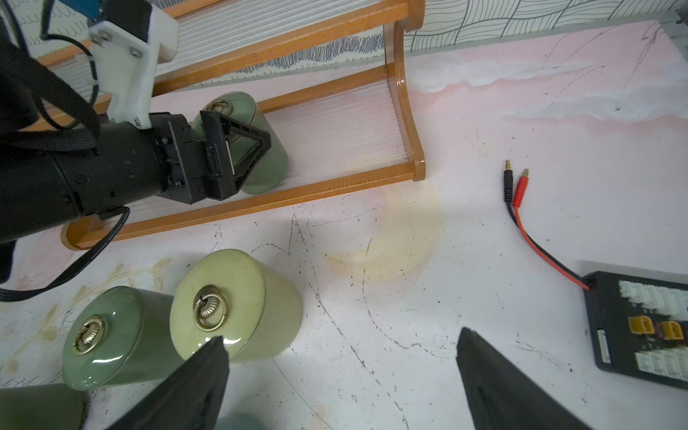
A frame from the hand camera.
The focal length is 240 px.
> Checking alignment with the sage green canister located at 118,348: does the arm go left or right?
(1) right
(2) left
2
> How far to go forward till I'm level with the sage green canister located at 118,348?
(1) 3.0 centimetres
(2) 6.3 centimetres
2
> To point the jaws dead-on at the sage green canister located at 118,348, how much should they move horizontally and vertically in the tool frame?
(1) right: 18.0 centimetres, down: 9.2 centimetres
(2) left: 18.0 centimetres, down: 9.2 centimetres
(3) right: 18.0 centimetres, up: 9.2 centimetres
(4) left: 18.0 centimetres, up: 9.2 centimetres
2
